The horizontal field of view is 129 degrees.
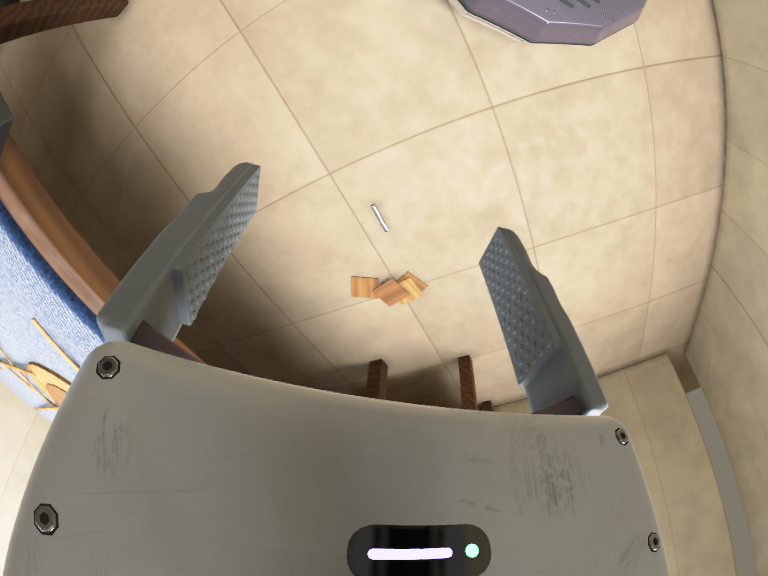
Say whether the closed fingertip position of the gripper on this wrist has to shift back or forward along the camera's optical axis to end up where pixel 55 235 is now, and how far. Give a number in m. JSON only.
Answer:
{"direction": "forward", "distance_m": 0.155}

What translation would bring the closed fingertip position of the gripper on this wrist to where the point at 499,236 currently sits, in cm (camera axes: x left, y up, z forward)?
(-5.3, -0.8, 0.0)

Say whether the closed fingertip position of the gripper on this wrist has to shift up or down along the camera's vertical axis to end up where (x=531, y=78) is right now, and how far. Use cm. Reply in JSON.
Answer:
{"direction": "up", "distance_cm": 51.8}

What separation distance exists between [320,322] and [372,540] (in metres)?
1.39

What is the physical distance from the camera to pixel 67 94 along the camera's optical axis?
711 mm

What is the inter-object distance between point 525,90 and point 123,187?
1387mm

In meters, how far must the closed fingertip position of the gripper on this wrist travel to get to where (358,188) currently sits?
0.89

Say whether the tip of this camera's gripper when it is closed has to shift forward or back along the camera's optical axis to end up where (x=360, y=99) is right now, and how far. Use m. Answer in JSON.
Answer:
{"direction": "forward", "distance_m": 0.661}

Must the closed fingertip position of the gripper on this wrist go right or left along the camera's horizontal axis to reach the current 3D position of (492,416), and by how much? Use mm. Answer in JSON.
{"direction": "right", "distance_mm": 21}

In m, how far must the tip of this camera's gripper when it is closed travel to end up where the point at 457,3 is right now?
0.70

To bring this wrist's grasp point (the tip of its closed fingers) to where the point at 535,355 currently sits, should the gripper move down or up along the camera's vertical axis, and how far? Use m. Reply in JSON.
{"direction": "down", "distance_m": 0.053}

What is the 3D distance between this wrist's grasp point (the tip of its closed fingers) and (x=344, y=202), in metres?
0.91

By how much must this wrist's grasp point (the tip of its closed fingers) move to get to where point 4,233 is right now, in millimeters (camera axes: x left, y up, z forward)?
(519, 44, 110)

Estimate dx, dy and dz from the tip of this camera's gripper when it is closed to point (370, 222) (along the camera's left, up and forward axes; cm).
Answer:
(4.0, 17.6, 91.9)

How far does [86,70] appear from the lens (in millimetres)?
669

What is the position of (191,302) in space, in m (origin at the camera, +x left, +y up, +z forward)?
(0.053, -0.004, 0.084)

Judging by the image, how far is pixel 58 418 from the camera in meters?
0.03

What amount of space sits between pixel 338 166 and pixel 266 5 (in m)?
0.51

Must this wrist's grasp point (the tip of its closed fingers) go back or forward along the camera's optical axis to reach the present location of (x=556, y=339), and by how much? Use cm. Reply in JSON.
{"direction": "back", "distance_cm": 4.8}

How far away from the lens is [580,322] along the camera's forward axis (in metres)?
1.30
